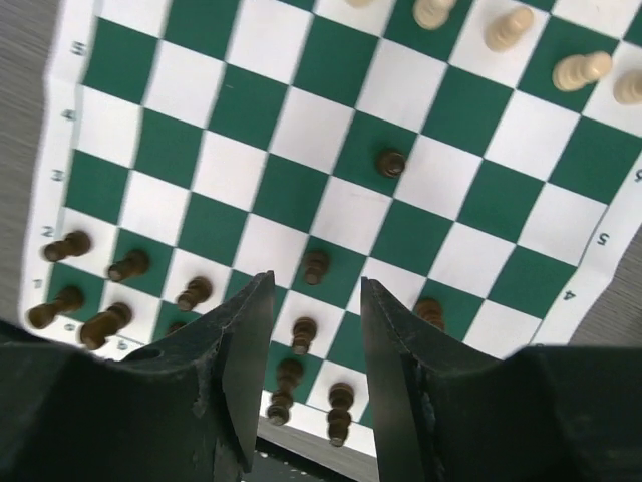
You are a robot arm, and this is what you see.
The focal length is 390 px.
(1) If this photo were printed across a two-page spread, which page would the dark brown pawn at pixel (70, 300) be on, right or left?
A. right
B. left
Solution: B.
(2) Should someone who says the dark brown pawn at pixel (70, 300) appears right of the gripper in the wrist camera view be corrected?
A. yes
B. no
Solution: A.
